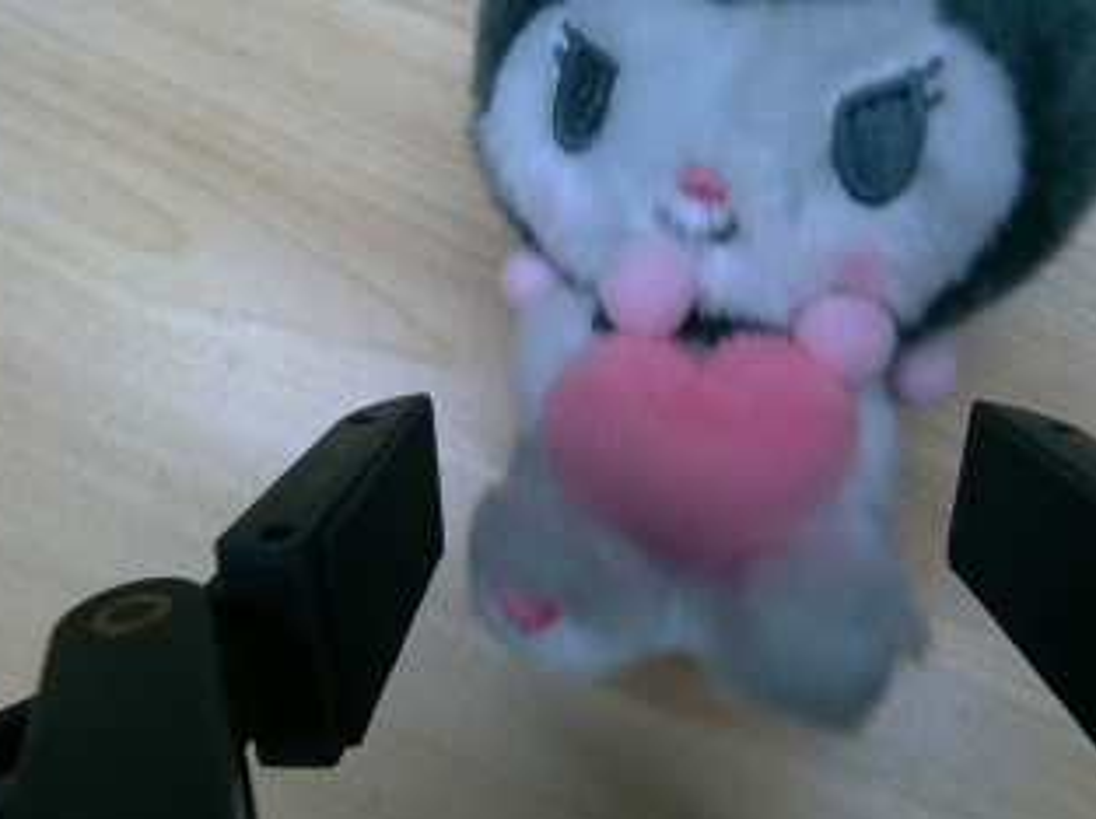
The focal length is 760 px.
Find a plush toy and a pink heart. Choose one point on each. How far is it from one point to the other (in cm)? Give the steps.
Plush toy: pixel (789, 173), depth ≈ 7.9 cm
Pink heart: pixel (698, 446), depth ≈ 7.9 cm
Difference across the image ≈ 3.0 cm
Depth difference = 7.9 - 7.9 = 0.0 cm
Distance = sqrt(difference across the image^2 + depth difference^2) = sqrt(3.0^2 + 0.0^2) = 3.0 cm
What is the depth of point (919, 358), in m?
0.078
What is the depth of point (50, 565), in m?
0.137
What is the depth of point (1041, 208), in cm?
7.9
